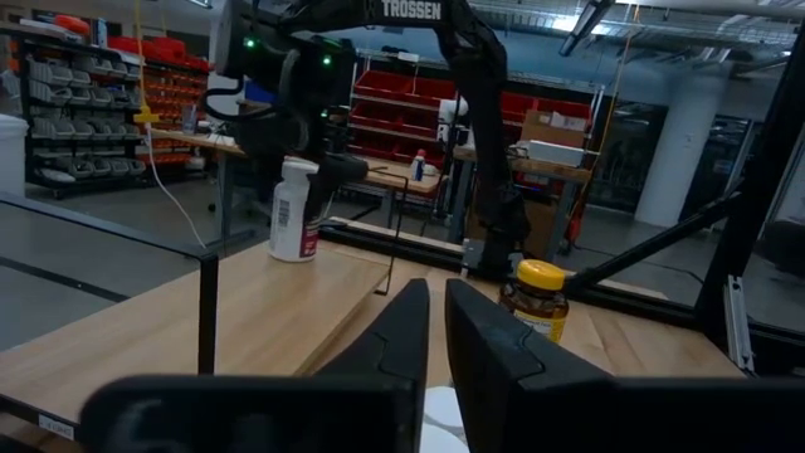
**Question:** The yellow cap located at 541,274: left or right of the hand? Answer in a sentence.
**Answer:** To grasp the yellow cap located at 541,274, the jaws have to slide right.

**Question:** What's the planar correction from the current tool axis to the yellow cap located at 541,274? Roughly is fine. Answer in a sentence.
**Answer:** The in-plane displacement from the gripper axis to the yellow cap located at 541,274 amounts to 13 centimeters to the right and 13 centimeters down.

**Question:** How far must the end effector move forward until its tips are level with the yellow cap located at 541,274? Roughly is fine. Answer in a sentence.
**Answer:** Projected onto the approach axis, the distance from the fingertips to the yellow cap located at 541,274 comes to 27 centimeters.

